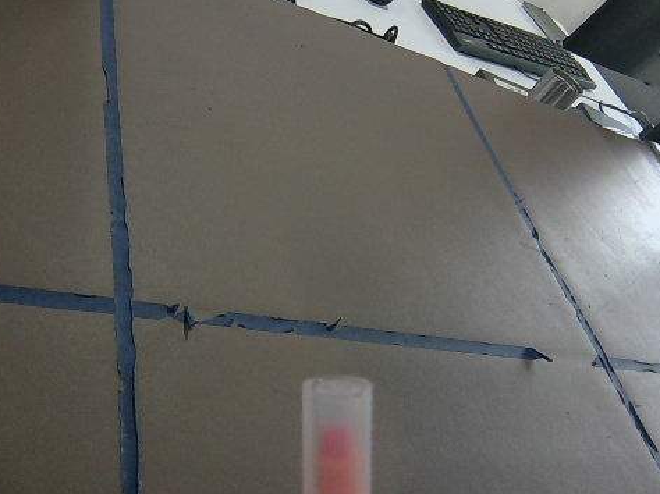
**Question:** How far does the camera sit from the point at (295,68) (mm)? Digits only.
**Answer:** 576

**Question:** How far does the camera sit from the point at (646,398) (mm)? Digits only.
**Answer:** 534

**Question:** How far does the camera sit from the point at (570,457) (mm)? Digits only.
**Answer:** 437

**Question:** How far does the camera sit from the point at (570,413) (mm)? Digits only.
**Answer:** 467

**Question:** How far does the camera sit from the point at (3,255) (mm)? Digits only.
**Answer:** 305

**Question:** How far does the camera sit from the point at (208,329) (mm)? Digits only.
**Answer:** 343

